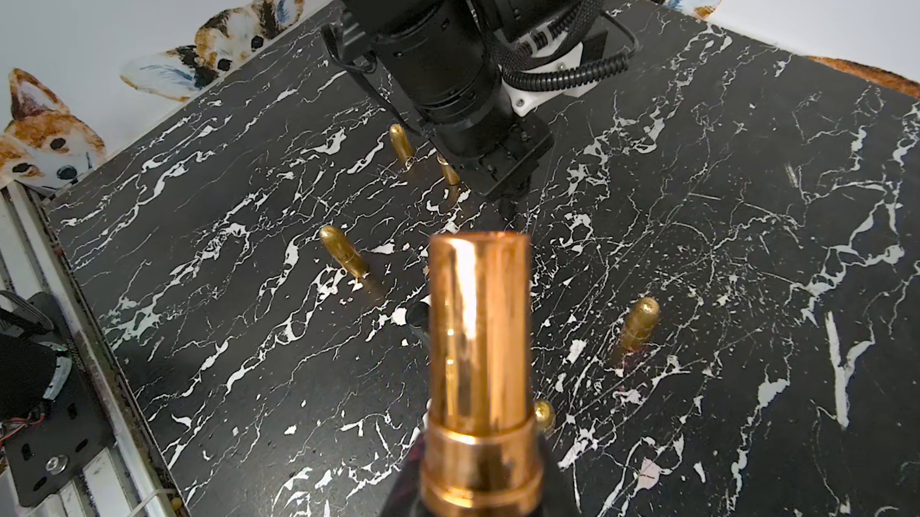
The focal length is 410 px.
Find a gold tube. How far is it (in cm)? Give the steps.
Location: (481, 476)
Edge pixels: (431, 380), (528, 380)
Size in the image = 528 - 431 = 97 px
Physical size ≈ 1.5 cm
Distance from the camera = focal length * physical size / size in the image = 410 * 1.5 / 97 = 6.3 cm
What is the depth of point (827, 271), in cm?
34.0
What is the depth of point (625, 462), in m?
0.292
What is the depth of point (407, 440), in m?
0.319
